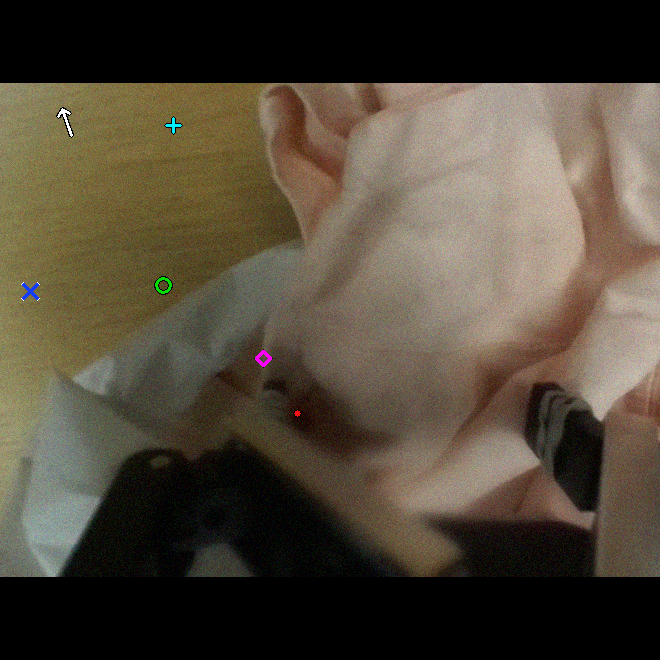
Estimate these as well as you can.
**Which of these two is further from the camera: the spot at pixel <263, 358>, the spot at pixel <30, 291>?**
The spot at pixel <30, 291>.

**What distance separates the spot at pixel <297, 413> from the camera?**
170 millimeters.

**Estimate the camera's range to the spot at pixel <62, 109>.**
170 millimeters.

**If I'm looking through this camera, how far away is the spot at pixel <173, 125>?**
171 millimeters.

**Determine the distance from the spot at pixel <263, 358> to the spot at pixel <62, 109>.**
110 millimeters.

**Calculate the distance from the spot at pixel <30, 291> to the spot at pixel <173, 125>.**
83 millimeters.

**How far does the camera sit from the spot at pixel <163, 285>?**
187 millimeters.

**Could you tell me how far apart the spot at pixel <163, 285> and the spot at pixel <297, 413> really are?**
71 millimeters.

